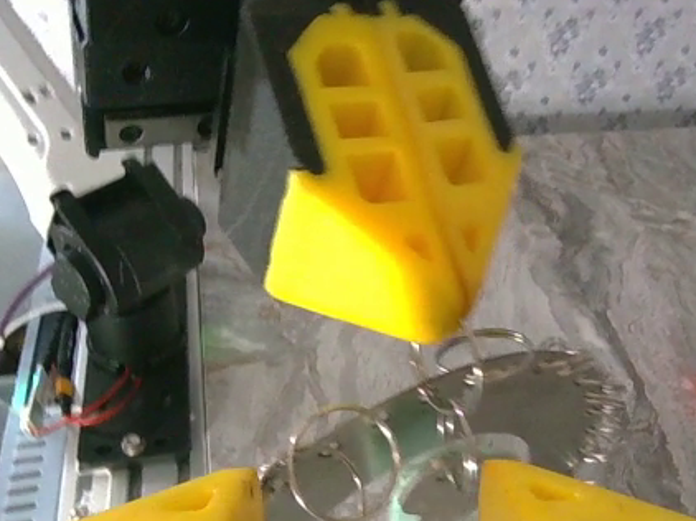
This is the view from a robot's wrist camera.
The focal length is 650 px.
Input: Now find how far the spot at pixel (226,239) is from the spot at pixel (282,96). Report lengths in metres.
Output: 0.47
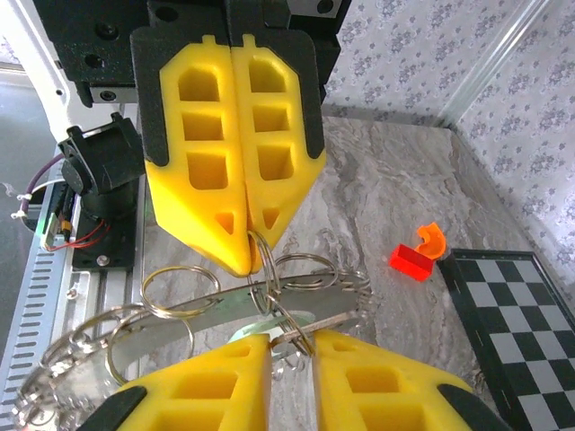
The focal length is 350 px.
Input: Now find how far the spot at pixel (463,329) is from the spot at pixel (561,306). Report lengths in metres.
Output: 0.17
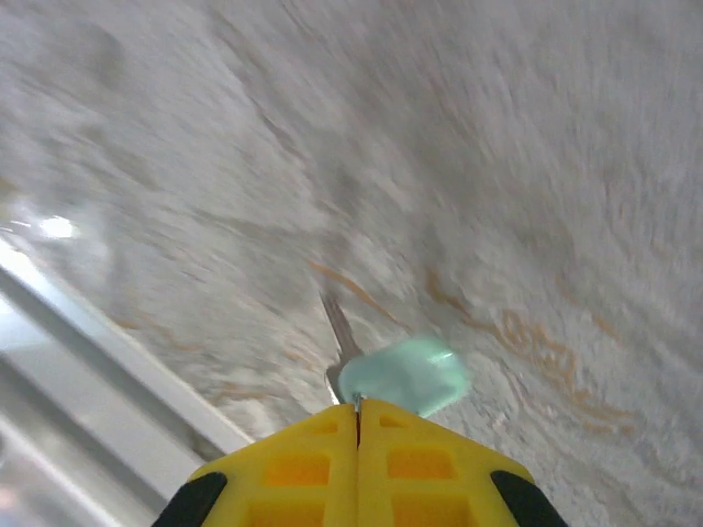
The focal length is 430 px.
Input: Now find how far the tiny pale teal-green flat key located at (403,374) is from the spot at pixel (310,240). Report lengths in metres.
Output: 0.05
